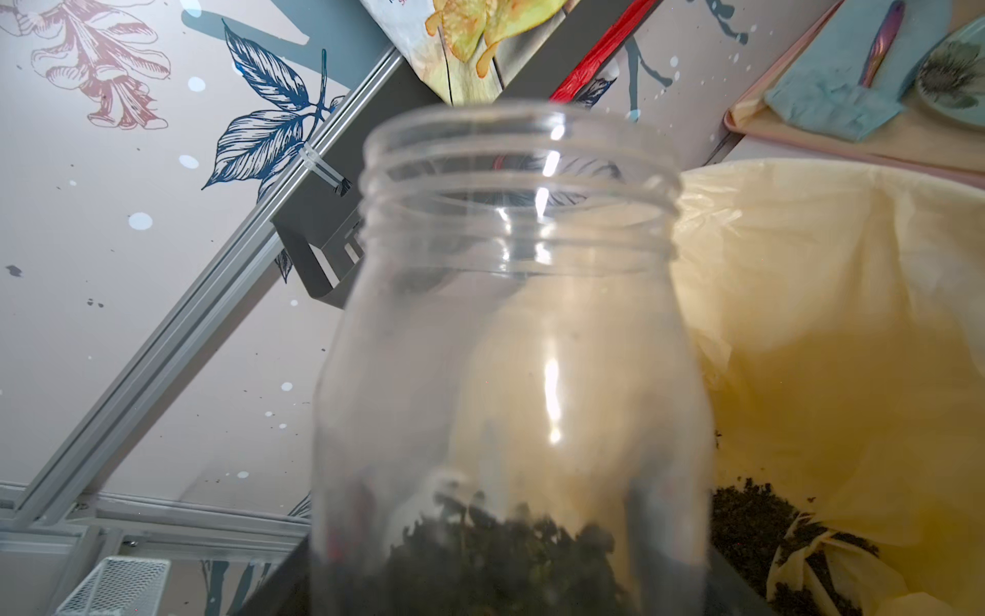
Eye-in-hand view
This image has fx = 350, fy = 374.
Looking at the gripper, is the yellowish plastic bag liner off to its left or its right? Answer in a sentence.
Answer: I'm going with right.
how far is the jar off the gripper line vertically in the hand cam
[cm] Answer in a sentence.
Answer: Go 2.5 centimeters up.
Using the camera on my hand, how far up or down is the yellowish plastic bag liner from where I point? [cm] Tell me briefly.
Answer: Just 1.5 centimeters up.
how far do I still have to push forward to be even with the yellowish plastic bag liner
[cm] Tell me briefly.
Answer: Still 11.6 centimeters.
